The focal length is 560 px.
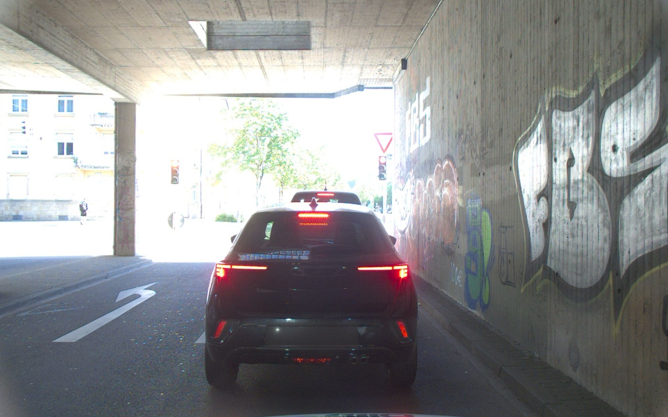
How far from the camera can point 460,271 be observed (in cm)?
865

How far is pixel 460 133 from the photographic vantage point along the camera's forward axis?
869cm

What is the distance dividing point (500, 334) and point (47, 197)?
48265mm

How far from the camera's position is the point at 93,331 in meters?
6.78

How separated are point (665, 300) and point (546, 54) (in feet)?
9.03

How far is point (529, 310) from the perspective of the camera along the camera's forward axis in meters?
5.85

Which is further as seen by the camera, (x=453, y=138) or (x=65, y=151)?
(x=65, y=151)

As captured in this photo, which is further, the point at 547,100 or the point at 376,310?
the point at 547,100

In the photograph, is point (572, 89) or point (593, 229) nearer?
point (593, 229)

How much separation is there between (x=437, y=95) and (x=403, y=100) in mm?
4046

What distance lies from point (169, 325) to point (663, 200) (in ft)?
18.7

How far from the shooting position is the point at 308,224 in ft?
15.9

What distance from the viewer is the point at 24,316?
7.62 m

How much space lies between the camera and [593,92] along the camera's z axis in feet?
14.9

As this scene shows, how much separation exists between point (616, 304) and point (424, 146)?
7.46 meters

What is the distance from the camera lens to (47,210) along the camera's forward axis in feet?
153

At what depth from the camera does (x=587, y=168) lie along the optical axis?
4.61 metres

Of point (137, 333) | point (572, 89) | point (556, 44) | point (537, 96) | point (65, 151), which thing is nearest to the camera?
point (572, 89)

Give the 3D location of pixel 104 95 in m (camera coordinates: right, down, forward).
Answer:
(-5.90, -2.62, 14.10)

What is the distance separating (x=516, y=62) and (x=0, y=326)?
22.7 feet

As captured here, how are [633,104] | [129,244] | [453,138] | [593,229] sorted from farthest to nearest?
1. [129,244]
2. [453,138]
3. [593,229]
4. [633,104]

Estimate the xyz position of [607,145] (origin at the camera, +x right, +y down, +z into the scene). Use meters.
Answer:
(2.06, -0.44, 4.31)

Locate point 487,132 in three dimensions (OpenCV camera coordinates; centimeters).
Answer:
(190, -89, 721)
